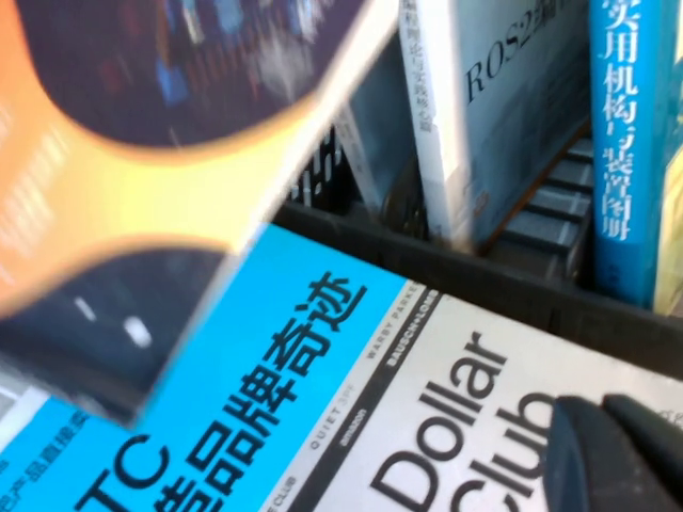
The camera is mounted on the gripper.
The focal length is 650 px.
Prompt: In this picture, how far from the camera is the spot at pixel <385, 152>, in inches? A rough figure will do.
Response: It's roughly 14 inches from the lens.

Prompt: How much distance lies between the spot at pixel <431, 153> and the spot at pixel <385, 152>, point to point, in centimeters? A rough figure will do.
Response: approx 7 centimeters

